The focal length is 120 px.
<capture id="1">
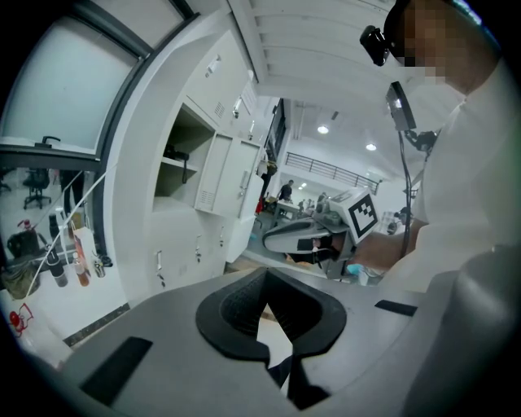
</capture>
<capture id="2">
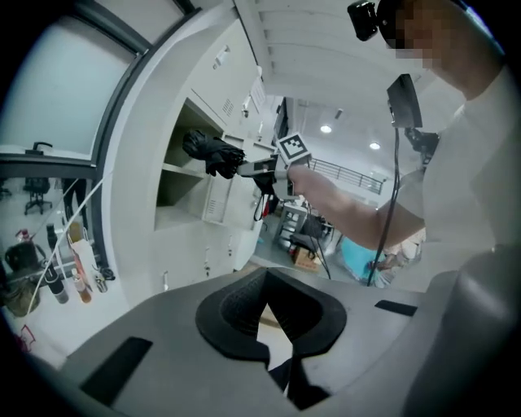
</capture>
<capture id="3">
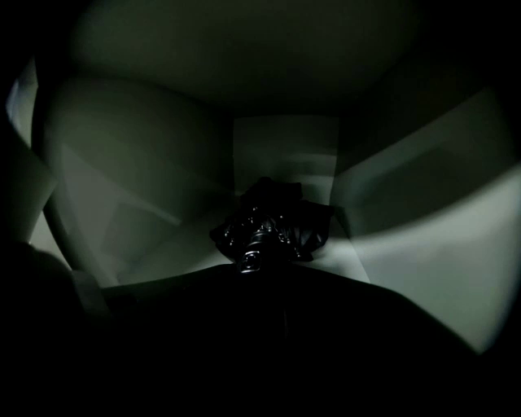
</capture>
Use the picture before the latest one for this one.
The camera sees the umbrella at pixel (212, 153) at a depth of 32.0 centimeters.
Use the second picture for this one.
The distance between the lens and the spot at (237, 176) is 53.6 centimeters.
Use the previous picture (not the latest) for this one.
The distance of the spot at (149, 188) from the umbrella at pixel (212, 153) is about 20.3 centimeters.
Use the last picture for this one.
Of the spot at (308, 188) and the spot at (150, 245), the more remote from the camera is the spot at (308, 188).
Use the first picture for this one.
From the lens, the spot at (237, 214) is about 64.7 centimeters away.
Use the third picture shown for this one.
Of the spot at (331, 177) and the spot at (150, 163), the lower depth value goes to the spot at (150, 163).
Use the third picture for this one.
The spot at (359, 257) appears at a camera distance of 13.3 centimeters.
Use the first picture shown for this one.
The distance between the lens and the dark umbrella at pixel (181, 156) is 49.2 centimeters.
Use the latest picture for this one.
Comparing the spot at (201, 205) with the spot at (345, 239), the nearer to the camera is the spot at (345, 239).
